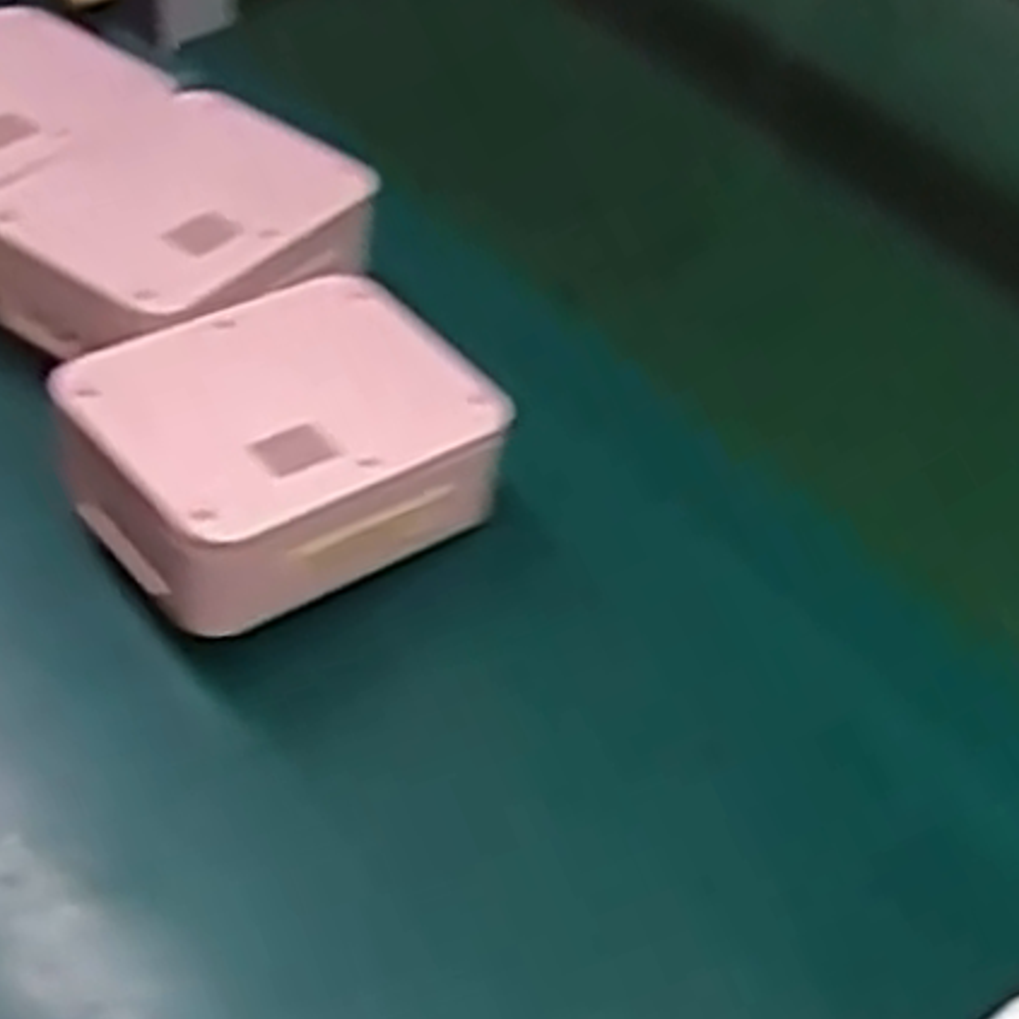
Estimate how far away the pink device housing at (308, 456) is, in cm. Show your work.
Edge pixels: (86, 528), (500, 390)
True size ≈ 15.0 cm
Size in pixels = √((500 − 86)² + (528 − 390)²) = 436 px
Focal length ≈ 1650 px
Depth = focal length × true size / size in pixels = 1650 × 15.0 / 436 = 56.8 cm
